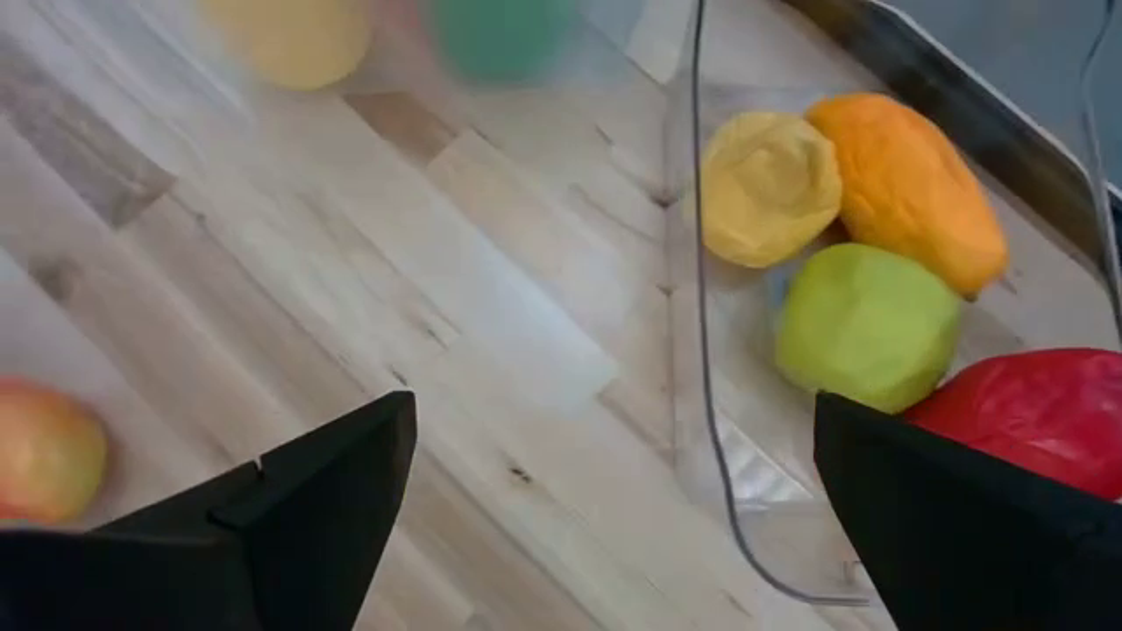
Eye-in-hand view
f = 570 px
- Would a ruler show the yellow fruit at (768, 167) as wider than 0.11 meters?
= nope
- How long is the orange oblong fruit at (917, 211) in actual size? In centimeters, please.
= 11.4
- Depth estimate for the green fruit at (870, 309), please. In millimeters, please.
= 232
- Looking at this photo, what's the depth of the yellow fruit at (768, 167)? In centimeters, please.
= 25.2
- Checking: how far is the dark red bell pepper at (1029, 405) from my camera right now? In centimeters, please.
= 20.1
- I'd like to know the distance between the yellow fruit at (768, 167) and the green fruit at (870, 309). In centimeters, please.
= 7.5
